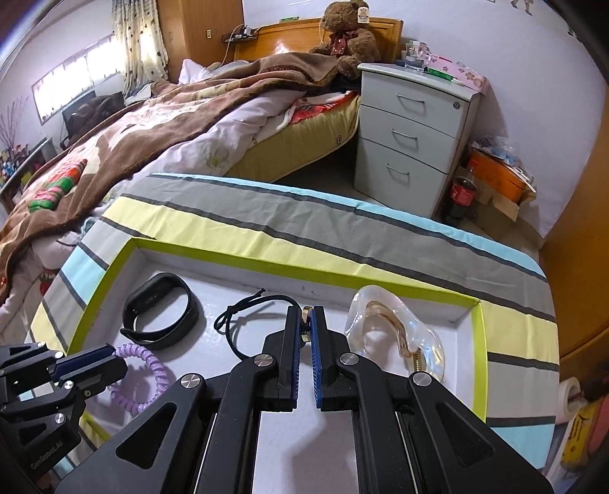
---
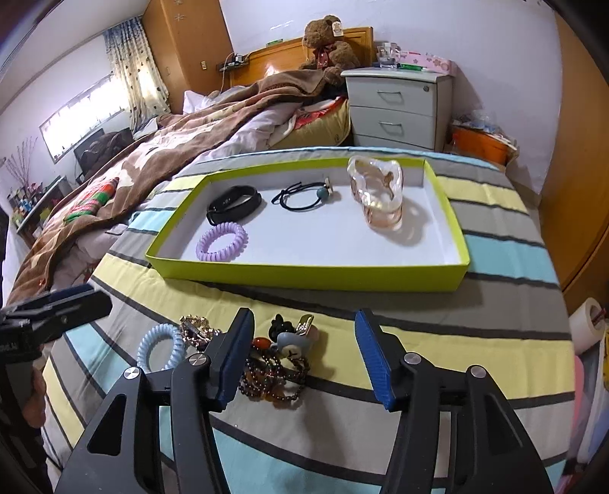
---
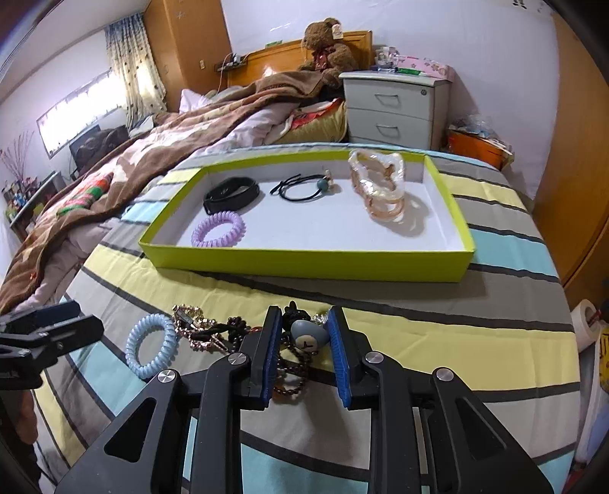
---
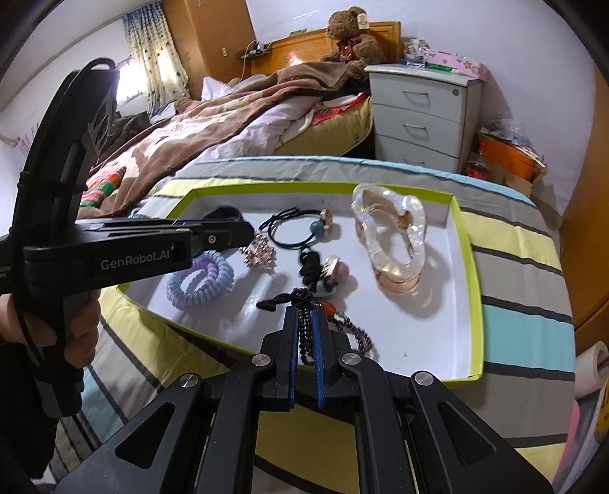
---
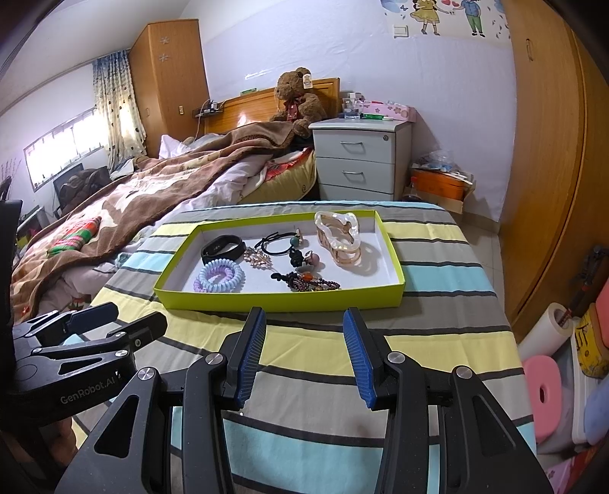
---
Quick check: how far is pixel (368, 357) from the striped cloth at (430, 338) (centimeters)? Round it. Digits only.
15

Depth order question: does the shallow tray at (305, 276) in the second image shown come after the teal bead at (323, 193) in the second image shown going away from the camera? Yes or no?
No

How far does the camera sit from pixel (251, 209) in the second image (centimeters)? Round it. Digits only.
25

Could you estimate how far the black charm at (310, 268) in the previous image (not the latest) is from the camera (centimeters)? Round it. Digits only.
16

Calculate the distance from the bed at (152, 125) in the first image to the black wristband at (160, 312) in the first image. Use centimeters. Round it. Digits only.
84

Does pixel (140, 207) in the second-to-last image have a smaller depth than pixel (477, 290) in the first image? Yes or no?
No

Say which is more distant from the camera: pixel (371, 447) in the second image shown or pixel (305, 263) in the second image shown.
pixel (305, 263) in the second image shown

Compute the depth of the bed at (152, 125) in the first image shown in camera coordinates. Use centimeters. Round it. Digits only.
64

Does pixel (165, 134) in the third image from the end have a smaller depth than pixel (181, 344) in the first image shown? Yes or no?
No

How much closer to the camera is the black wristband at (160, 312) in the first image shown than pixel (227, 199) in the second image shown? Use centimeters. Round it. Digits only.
11

